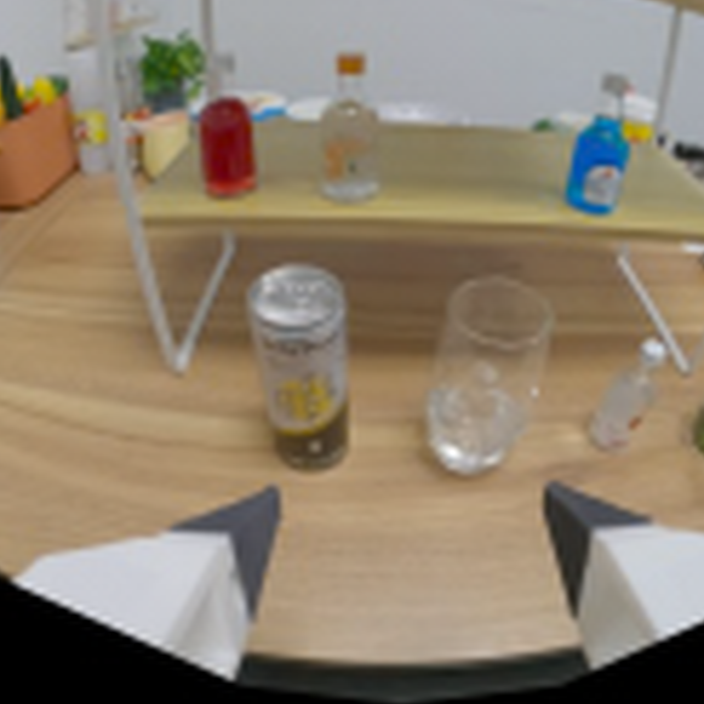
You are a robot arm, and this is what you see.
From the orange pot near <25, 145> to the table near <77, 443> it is 51.8 cm.
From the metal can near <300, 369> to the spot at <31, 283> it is 44.5 cm.
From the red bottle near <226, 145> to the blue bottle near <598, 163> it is 25.1 cm.
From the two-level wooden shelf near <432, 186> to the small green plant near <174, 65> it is 127.8 cm.
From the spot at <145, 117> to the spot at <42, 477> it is 58.6 cm.
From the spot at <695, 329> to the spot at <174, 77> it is 144.1 cm.
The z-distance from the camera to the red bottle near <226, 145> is 30.3 cm.
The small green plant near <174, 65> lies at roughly 123.2 cm from the camera.
